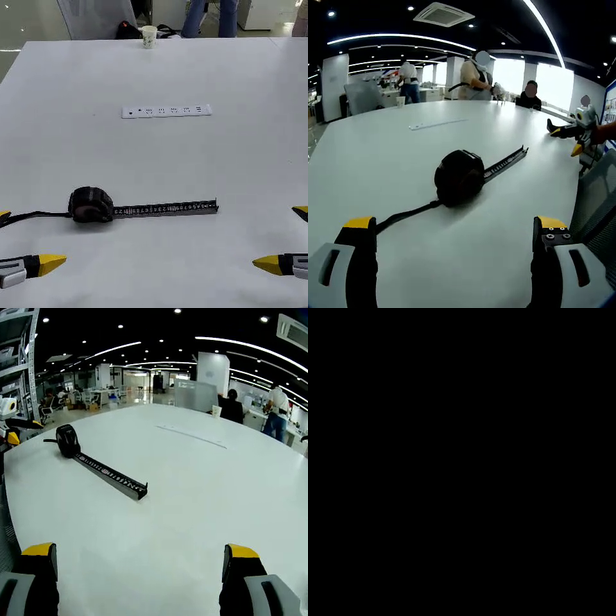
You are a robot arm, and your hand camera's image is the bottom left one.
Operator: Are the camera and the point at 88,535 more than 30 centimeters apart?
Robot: No.
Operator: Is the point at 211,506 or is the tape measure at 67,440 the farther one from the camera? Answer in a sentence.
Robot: Of the pair the point at 211,506 and the tape measure at 67,440, the one farther out is the tape measure at 67,440.
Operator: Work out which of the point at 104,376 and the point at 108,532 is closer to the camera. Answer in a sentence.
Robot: Between the point at 104,376 and the point at 108,532, the one that comes first in depth is the point at 108,532.
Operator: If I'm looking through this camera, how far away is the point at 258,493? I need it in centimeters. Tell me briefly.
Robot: The depth of the point at 258,493 is 26.2 centimeters.
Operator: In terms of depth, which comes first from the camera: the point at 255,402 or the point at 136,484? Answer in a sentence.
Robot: Out of the point at 255,402 and the point at 136,484, closest to the camera is the point at 136,484.
